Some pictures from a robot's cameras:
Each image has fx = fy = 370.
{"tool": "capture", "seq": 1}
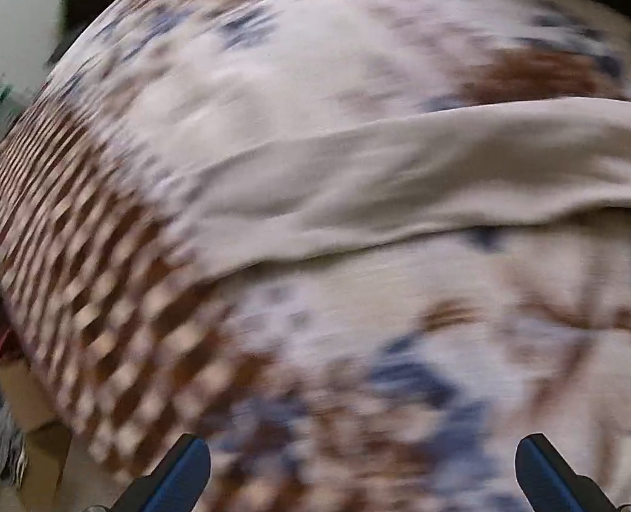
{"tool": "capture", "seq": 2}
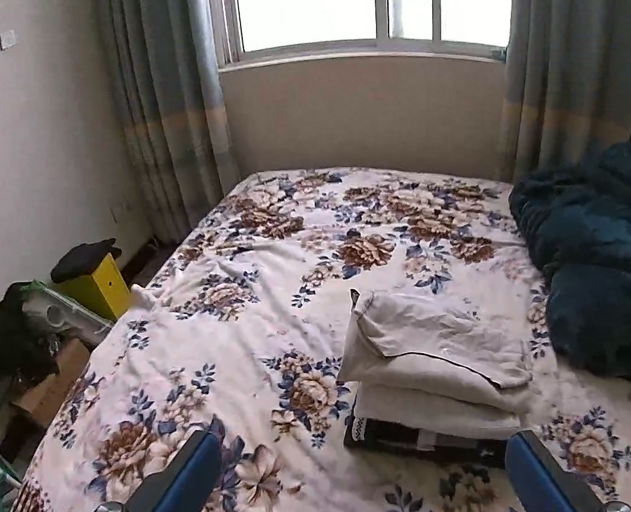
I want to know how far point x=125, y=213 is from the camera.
216.6 cm.

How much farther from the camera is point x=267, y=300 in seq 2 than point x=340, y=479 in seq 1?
84.4 cm.

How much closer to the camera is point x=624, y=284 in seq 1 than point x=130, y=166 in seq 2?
200.0 cm.

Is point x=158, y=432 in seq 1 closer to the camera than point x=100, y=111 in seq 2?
Yep.

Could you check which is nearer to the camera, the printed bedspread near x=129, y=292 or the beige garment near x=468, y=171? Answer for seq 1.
The beige garment.

